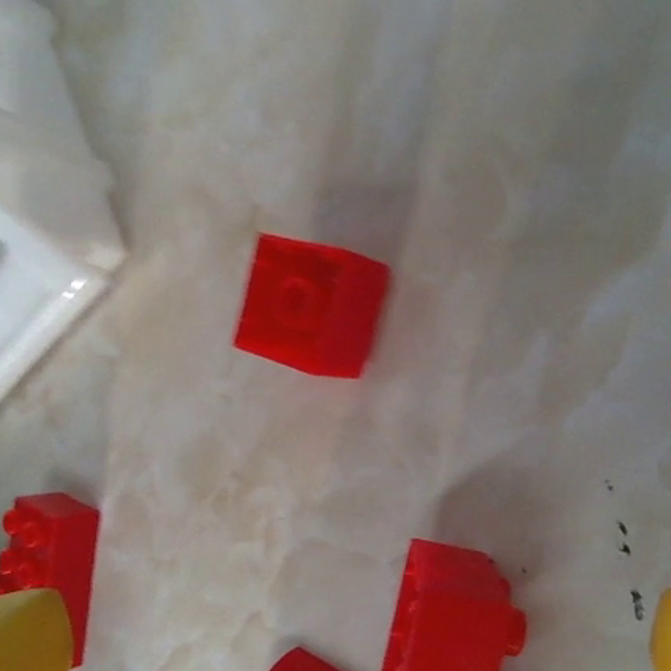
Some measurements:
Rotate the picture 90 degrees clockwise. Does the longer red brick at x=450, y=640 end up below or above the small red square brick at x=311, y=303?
Below
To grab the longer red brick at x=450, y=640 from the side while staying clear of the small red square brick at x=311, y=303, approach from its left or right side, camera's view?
Right
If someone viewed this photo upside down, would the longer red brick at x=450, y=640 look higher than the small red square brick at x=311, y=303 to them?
Yes
